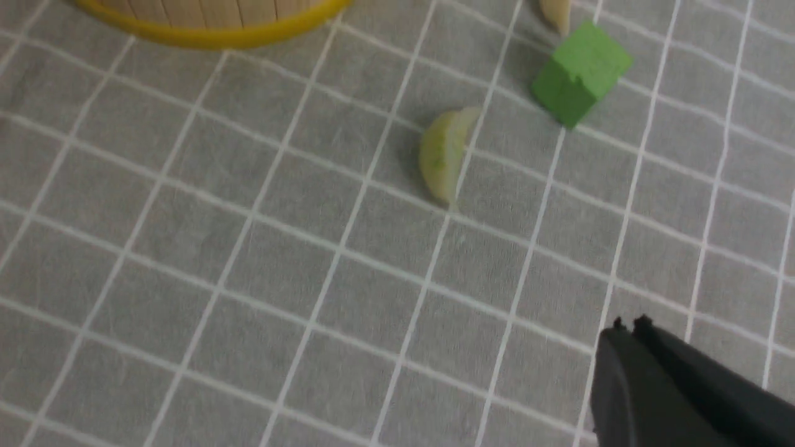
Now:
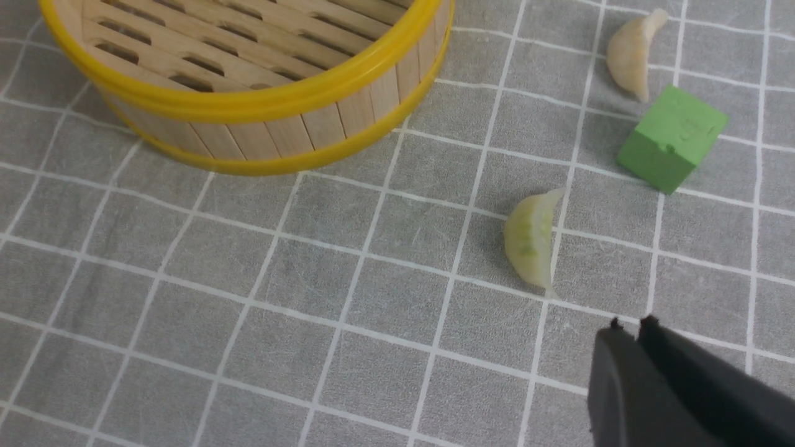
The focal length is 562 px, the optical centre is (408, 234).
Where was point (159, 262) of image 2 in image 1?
[71, 125]
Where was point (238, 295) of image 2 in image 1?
[150, 169]
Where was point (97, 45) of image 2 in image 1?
out of view
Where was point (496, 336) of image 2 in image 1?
[399, 238]
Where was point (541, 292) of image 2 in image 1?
[446, 206]
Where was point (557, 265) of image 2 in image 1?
[463, 181]
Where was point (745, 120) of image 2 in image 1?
[647, 70]
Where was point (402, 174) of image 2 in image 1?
[330, 70]
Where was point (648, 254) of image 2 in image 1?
[543, 183]
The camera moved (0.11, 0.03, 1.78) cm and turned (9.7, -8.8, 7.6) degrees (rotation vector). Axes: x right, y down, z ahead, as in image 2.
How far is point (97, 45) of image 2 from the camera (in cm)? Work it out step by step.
In image 1: out of view, so can't triangulate
Depth ≈ 31.7 cm
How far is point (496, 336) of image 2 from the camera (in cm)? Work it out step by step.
In image 1: (399, 238)
Lens distortion: small
Without the rotation = (399, 238) rotated by (-9.7, 8.8, -7.6) degrees = (493, 330)
Parallax in y = 330 − 336 = -6 px, too small to triangulate
Depth ≈ 28.0 cm
